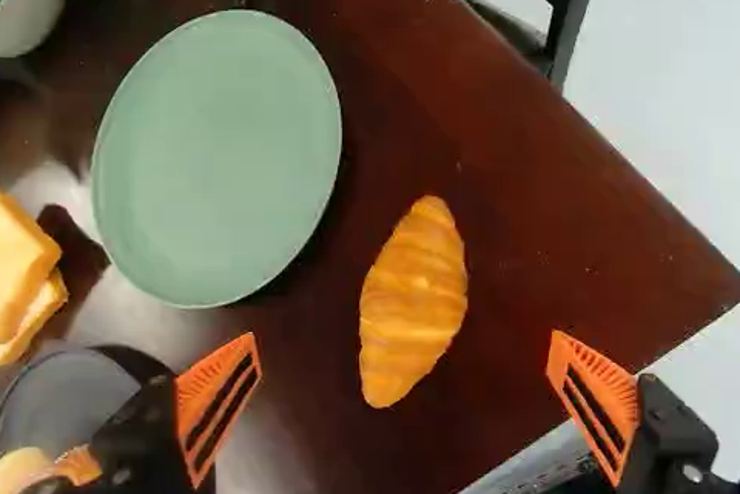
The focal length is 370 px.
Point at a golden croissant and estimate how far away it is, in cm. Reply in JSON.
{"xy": [413, 301], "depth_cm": 22.2}
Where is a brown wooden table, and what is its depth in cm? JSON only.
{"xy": [572, 229], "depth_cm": 24.2}
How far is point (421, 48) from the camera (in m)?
0.28
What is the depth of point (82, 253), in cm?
36.1
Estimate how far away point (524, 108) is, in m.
0.26
